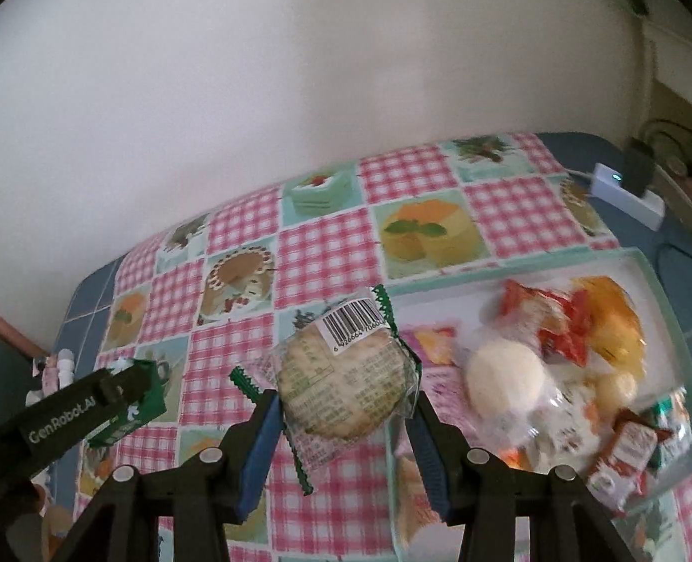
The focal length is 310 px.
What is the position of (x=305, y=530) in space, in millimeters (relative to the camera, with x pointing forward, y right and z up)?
(189, -33, -202)

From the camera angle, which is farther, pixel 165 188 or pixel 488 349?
pixel 165 188

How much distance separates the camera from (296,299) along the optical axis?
337mm

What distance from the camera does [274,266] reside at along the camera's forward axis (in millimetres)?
379

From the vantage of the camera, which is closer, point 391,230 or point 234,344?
point 234,344

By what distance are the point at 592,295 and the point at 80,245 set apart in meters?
0.93

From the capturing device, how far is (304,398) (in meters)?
0.11

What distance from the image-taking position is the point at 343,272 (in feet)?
1.11

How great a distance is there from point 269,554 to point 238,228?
1.355ft

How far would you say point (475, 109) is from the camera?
1.293ft

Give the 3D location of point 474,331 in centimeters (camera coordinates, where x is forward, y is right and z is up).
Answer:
(25.4, 11.4, -4.2)

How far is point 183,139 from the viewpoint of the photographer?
1.372 feet

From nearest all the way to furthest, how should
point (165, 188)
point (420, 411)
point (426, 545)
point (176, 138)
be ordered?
point (420, 411) → point (426, 545) → point (176, 138) → point (165, 188)

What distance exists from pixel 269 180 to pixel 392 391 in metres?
0.46

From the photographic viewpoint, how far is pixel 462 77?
0.36 m

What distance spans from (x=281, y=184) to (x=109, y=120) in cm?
34.7

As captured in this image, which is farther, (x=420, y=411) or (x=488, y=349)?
(x=488, y=349)

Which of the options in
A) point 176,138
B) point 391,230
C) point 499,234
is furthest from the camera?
point 176,138

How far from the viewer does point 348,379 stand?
4.13 inches

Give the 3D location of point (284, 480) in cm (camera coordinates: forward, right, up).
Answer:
(22.1, -5.3, -17.0)

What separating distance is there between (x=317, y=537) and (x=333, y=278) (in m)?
0.26

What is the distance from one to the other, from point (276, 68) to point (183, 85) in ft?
0.48

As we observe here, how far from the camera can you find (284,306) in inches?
13.24
